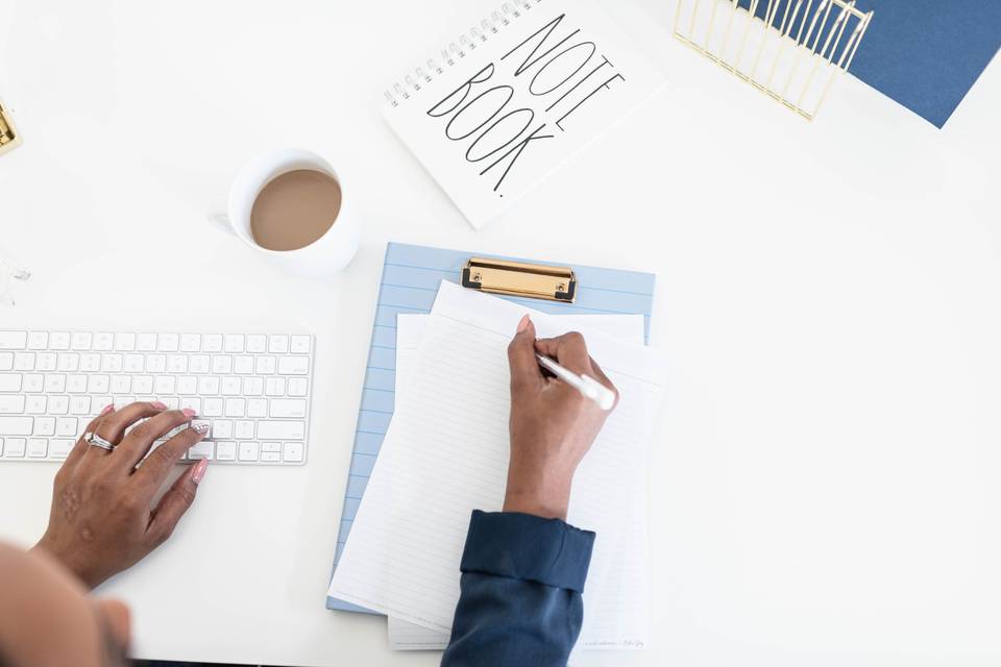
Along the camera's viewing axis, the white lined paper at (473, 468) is 84.7 centimeters out.
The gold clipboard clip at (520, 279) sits 88.8 centimeters from the camera.
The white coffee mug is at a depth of 84.2 centimeters.
